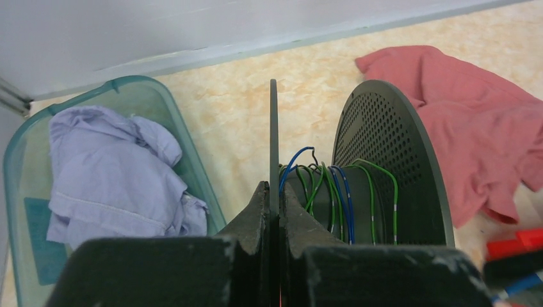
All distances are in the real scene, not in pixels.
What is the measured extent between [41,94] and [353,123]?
638 millimetres

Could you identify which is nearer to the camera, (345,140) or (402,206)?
(402,206)

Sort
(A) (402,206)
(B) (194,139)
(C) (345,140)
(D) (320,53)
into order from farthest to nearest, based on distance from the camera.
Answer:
(D) (320,53) → (B) (194,139) → (C) (345,140) → (A) (402,206)

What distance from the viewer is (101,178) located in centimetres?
35.6

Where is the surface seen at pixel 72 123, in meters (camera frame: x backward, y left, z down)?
(-0.416, 0.310, -0.045)

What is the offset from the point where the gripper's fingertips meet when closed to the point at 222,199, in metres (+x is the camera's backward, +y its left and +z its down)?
(-0.284, 0.084, 0.053)

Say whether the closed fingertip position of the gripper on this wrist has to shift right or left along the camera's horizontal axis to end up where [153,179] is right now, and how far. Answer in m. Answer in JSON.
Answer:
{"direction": "left", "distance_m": 0.165}

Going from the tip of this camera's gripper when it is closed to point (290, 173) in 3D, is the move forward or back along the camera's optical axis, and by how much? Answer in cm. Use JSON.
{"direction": "forward", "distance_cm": 2.3}

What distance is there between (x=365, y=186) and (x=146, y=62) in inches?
20.68

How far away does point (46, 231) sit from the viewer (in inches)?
14.80

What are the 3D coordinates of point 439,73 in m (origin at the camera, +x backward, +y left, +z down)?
(-0.488, -0.291, -0.143)

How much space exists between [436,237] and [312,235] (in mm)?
72

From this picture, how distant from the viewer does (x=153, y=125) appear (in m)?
0.447

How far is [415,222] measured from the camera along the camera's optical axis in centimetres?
13.2

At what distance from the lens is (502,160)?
0.376 metres

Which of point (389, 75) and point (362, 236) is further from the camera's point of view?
point (389, 75)

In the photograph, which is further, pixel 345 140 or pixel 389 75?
pixel 389 75

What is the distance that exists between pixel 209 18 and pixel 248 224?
0.494 metres

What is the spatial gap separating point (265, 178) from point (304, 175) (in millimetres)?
275

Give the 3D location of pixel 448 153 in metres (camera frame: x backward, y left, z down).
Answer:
(-0.378, -0.238, 0.000)

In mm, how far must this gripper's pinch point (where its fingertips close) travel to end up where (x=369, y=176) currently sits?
61

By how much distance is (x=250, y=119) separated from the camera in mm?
485

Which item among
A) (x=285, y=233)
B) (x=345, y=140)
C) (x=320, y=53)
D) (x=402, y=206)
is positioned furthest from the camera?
(x=320, y=53)

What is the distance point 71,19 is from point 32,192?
274 millimetres

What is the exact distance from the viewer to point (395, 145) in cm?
15.1

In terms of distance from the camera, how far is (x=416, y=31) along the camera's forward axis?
54.1cm

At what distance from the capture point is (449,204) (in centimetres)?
37.1
